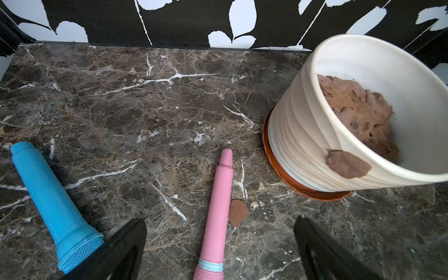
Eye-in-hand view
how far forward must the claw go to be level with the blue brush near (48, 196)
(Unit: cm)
10.4 cm
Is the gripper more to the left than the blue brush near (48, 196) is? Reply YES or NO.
NO
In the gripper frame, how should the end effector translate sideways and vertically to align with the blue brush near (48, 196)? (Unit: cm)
left by 25.0 cm, then down by 8.9 cm
